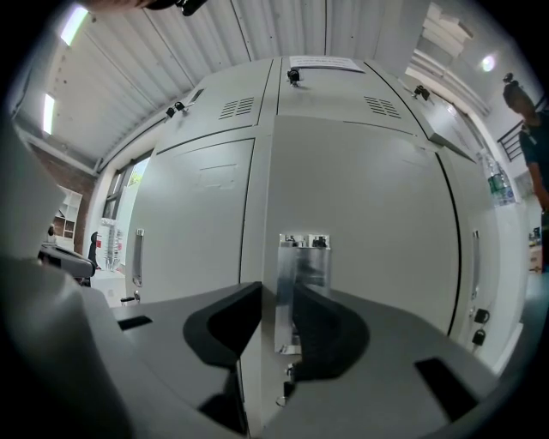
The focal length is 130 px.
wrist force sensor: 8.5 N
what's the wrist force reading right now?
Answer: 8.5 N
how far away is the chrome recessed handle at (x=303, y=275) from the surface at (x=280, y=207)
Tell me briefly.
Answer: roughly 0.071 m
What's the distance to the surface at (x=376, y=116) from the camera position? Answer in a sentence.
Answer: Its depth is about 0.156 m.
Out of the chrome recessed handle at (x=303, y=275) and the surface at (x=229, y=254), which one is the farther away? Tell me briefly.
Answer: The surface at (x=229, y=254).
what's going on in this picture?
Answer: a gripper with black fingertips is up close to the metal handle of a tall grey cabinet, with a person standing off to the right.
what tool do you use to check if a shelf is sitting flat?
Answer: a spirit level
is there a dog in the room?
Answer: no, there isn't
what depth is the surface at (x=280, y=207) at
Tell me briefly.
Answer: Depth: 0.135 m.
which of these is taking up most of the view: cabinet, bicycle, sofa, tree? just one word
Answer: cabinet
